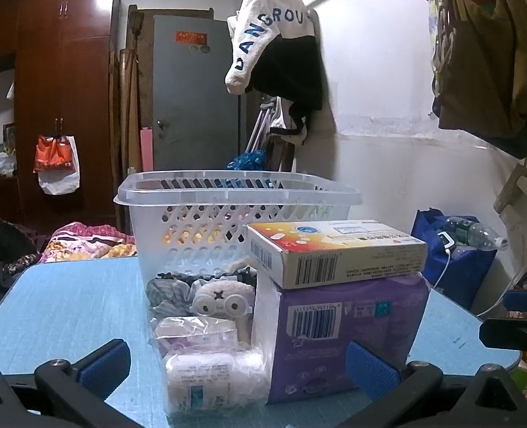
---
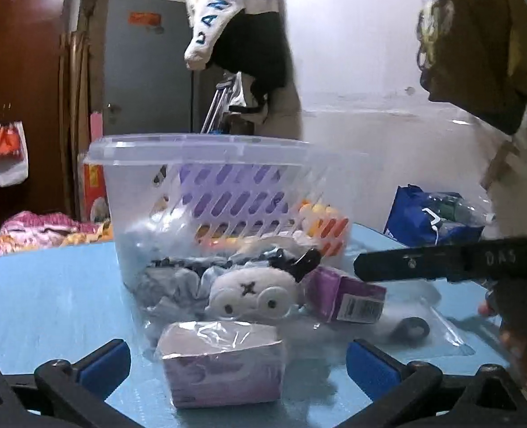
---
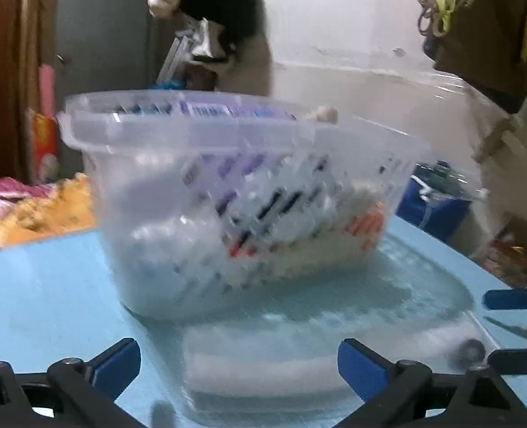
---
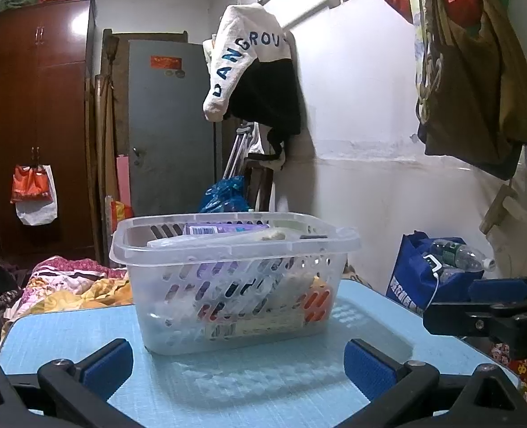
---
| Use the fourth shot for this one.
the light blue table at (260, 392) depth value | 28.8 centimetres |
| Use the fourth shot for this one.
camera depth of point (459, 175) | 81.4 centimetres |
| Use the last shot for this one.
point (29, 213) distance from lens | 198.0 centimetres |
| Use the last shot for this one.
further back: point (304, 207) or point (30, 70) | Point (30, 70) |
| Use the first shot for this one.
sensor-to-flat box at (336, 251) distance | 19.9 centimetres |
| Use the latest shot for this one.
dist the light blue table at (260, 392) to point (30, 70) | 264.1 centimetres |
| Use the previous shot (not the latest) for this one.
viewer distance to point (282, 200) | 20.7 centimetres |
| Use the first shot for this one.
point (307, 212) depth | 37.4 centimetres |
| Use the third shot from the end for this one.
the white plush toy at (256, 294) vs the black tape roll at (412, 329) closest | The white plush toy |
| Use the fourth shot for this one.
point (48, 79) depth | 193.6 centimetres |
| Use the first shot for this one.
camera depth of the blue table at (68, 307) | 32.6 centimetres |
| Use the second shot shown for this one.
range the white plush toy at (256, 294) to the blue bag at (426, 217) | 68.0 centimetres |
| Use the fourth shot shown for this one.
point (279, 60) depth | 152.4 centimetres |
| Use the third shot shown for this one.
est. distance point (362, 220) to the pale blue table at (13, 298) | 28.5 centimetres |
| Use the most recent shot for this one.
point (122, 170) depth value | 263.8 centimetres |
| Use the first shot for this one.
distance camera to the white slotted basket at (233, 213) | 35.3 centimetres |
